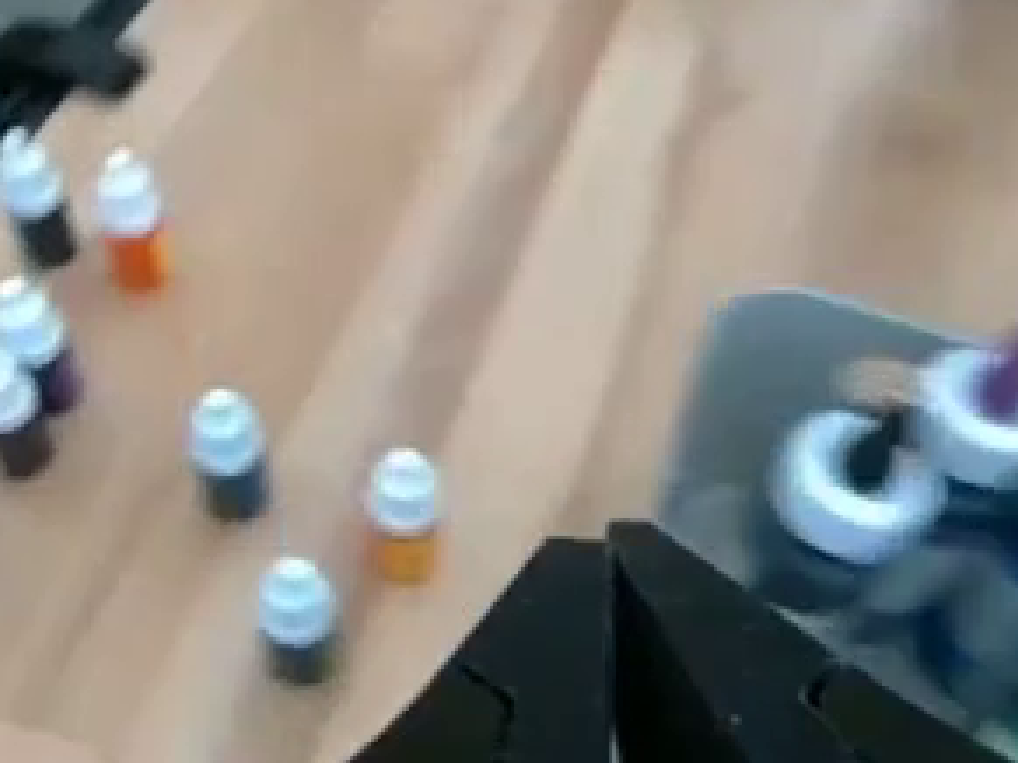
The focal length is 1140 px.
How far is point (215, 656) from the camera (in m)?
0.300
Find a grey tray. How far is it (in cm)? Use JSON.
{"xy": [788, 334], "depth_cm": 28.3}
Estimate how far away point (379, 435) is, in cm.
34.5
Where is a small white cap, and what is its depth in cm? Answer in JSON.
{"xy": [858, 526], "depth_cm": 22.8}
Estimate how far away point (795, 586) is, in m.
0.245
